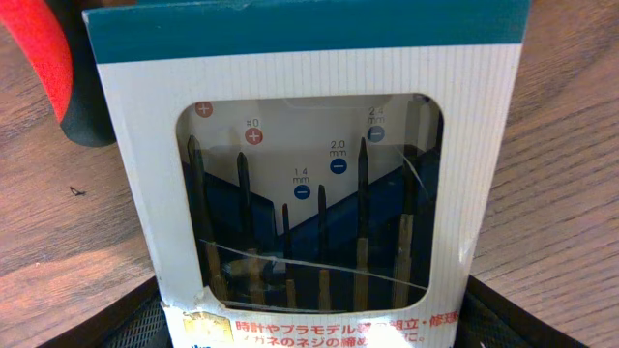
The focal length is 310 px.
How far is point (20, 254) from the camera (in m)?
0.095
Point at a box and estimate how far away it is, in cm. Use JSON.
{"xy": [308, 112], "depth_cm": 6.4}
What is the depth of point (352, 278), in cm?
7.0
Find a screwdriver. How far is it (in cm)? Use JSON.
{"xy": [360, 301], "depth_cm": 7.1}
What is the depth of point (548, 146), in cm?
8.4
